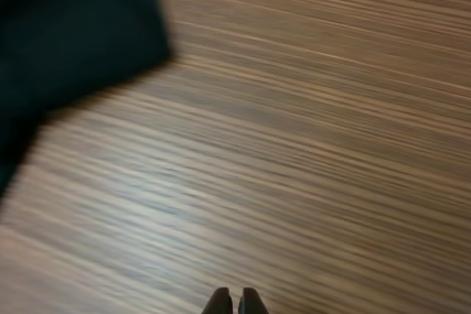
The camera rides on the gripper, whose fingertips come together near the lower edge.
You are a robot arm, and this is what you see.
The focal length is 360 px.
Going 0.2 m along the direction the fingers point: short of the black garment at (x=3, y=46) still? no
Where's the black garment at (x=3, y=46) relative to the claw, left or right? left
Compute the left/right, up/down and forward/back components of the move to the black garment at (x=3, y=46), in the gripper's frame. 0.104 m left, 0.056 m up, 0.097 m forward
